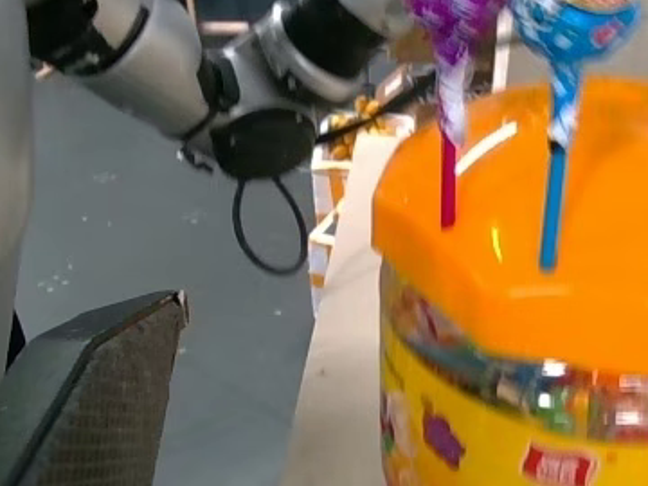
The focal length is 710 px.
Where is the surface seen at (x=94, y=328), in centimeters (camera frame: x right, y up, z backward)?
(-2.6, -1.0, -8.5)

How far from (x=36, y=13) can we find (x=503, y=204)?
248 mm

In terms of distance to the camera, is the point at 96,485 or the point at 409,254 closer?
the point at 96,485

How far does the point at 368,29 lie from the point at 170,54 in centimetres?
10.1

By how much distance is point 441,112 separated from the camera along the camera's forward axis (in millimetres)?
169

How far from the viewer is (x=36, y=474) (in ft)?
0.211

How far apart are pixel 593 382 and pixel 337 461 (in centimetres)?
20.7

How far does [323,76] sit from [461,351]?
0.233 m

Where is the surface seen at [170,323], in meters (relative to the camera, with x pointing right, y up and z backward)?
(-0.021, -0.011, -0.101)

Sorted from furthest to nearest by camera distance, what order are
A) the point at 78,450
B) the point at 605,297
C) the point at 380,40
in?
the point at 380,40 → the point at 605,297 → the point at 78,450

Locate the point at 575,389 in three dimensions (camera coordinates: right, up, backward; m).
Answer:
(0.056, -0.033, -0.154)

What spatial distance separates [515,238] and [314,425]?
0.226 meters

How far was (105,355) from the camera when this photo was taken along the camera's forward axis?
3.13 inches

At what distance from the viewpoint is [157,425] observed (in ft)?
0.308

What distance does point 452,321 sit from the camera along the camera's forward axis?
0.170 meters

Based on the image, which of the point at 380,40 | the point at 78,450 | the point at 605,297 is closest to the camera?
the point at 78,450

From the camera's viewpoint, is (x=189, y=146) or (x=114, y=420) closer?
(x=114, y=420)

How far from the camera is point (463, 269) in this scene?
0.158 metres

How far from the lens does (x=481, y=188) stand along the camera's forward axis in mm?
173

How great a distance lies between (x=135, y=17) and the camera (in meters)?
0.350

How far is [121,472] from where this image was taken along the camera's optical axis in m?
0.080
